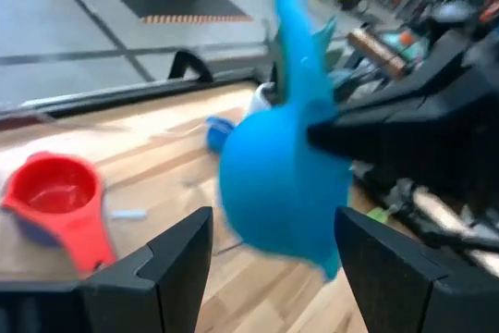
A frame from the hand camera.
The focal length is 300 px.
To grasp the red cup seen at (54,190), what opening width is needed? [millimetres]
Roughly 108 millimetres.
how far apart the red cup seen at (54,190) and the light blue cup seen at (284,180)
[millimetres]
Roughly 309 millimetres.
